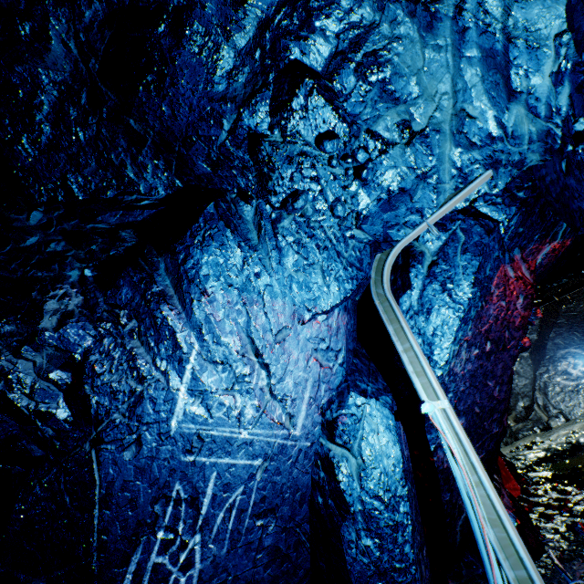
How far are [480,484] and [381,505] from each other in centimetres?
87

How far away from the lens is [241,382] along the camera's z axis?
2.56 m

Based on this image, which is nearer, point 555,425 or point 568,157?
point 568,157

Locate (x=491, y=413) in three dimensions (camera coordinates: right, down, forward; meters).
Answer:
(2.57, 1.57, 3.76)

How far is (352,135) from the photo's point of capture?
8.48 feet

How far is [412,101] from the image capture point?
2510 mm

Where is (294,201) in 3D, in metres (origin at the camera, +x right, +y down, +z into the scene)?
(0.02, -0.83, 2.68)

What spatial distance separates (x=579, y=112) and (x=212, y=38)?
2.71m

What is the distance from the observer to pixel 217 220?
2.48 meters

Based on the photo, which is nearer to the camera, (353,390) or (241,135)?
(241,135)

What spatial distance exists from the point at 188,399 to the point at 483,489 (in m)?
2.56

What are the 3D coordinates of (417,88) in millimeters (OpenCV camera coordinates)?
(1057, -1710, 2459)

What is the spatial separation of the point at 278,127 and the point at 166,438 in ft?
8.44

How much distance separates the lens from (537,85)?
2.21m

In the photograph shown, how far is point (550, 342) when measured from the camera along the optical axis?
15.5 metres

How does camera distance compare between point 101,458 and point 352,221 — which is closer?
point 101,458

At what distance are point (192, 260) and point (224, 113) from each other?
1.18 m

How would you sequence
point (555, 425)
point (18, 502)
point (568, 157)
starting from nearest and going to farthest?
point (18, 502)
point (568, 157)
point (555, 425)

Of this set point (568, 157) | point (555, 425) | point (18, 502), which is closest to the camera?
point (18, 502)

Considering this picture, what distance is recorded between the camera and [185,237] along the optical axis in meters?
2.35

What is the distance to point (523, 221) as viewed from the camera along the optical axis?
3381 millimetres

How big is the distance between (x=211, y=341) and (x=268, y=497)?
149 centimetres

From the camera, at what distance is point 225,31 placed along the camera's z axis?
6.75 feet
